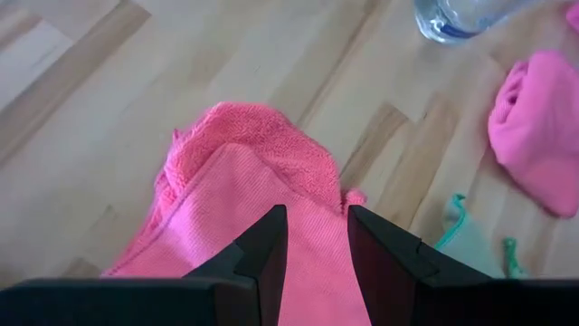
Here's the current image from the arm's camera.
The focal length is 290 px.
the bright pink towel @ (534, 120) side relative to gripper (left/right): right
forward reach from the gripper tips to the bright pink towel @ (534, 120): 19.9 cm
